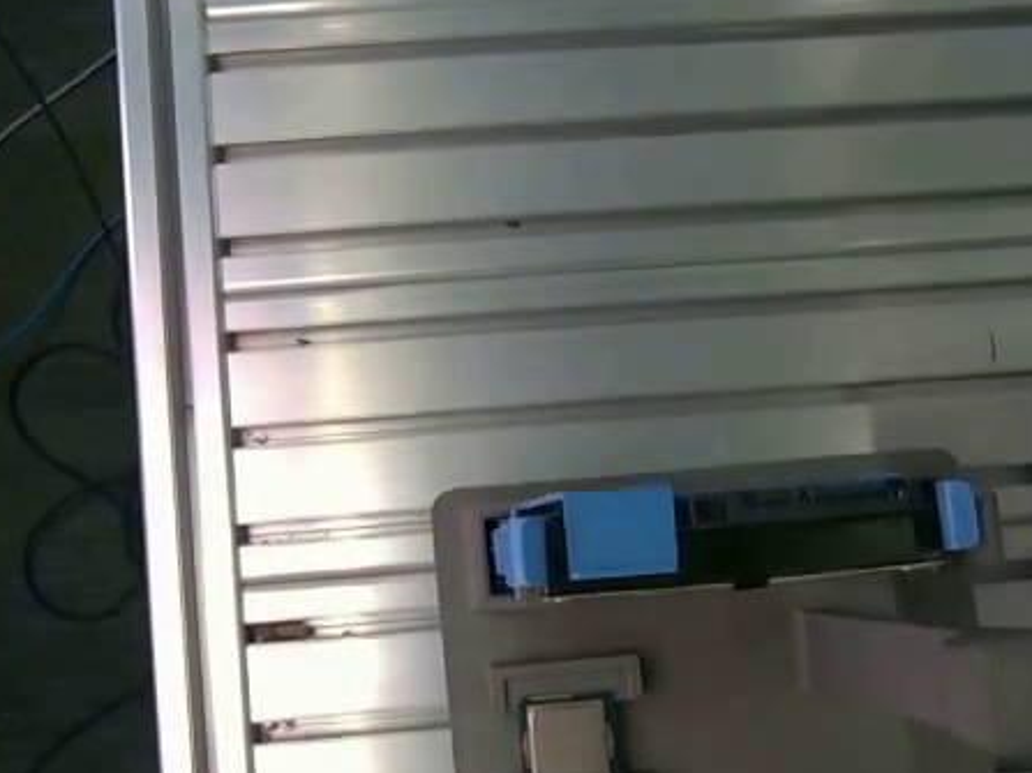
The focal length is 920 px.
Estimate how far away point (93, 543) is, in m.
1.198
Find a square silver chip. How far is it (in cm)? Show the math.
Location: (569, 734)
Edge pixels: (524, 747), (609, 740)
Apparent size = sqrt((609 - 524)^2 + (747 - 740)^2) = 85 px
True size ≈ 3.3 cm
Distance from the camera = focal length * true size / apparent size = 920 * 3.3 / 85 = 35.7 cm
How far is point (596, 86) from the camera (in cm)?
38.8
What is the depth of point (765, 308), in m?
0.385
